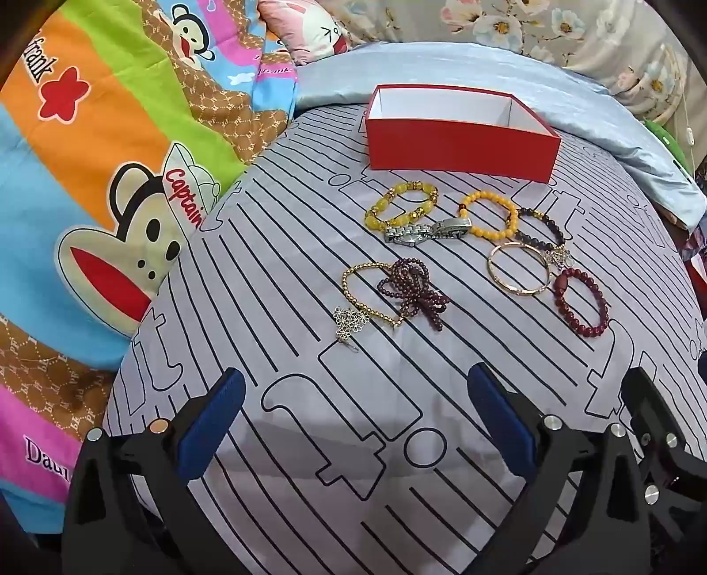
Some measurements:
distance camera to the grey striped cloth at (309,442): 0.148 metres
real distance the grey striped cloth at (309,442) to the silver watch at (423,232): 0.187 metres
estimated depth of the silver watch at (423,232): 0.228 metres
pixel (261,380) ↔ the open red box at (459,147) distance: 0.292 metres
